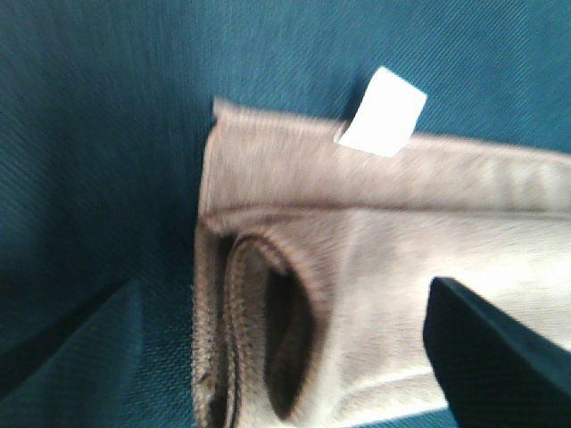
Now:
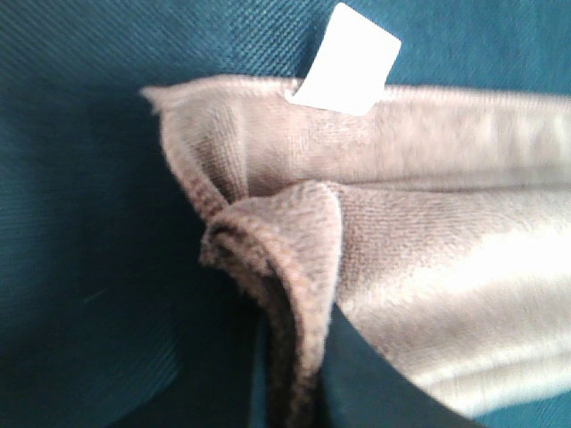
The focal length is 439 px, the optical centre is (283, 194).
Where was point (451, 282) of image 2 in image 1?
hidden
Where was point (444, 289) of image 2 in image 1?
hidden
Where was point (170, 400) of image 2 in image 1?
on the gripper
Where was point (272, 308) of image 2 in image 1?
on the gripper
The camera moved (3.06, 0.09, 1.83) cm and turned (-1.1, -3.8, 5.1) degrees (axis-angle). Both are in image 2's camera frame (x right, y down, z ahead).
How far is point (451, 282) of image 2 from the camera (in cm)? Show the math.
Same point in image 1: hidden, so can't triangulate
Depth ≈ 16.4 cm
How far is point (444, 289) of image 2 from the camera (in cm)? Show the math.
Same point in image 1: hidden, so can't triangulate
Depth ≈ 16.2 cm
